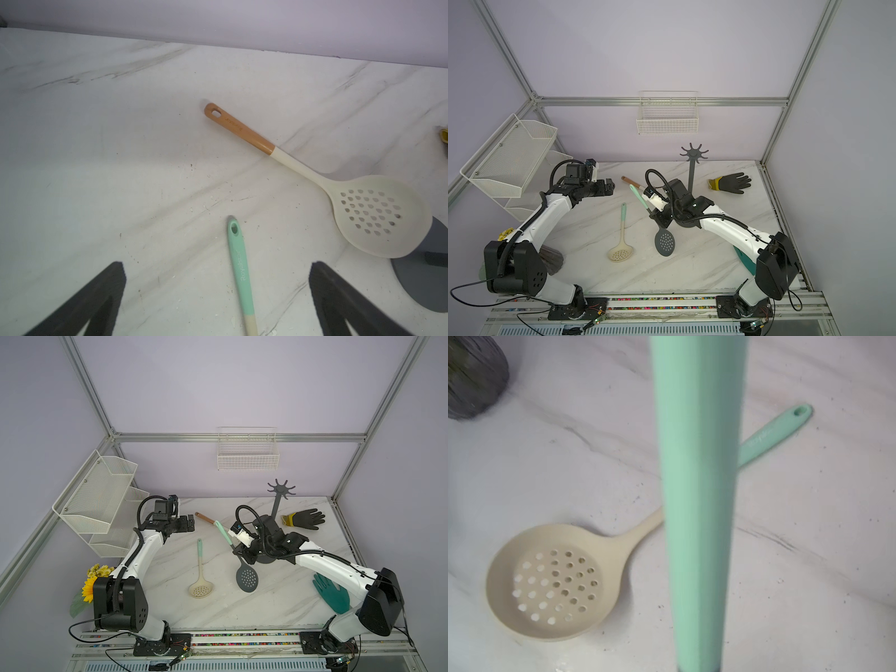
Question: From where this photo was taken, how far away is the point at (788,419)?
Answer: 0.333 m

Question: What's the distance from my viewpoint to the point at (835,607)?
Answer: 0.265 m

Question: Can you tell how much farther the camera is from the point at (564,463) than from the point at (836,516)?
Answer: 0.088 m

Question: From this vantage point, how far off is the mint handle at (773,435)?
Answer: 0.333 m

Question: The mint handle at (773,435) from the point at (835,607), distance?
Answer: 0.156 m

